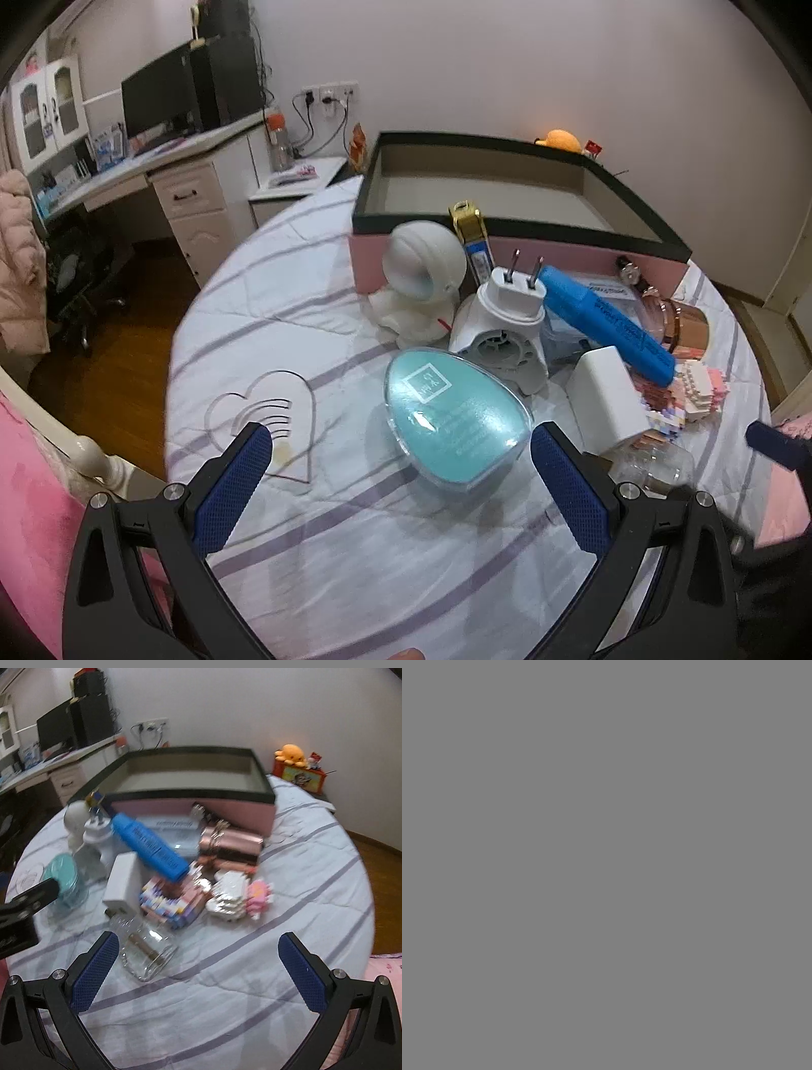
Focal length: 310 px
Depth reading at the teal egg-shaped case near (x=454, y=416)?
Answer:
121mm
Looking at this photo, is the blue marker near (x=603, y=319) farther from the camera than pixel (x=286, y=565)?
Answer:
yep
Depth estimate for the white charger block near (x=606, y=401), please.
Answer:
121mm
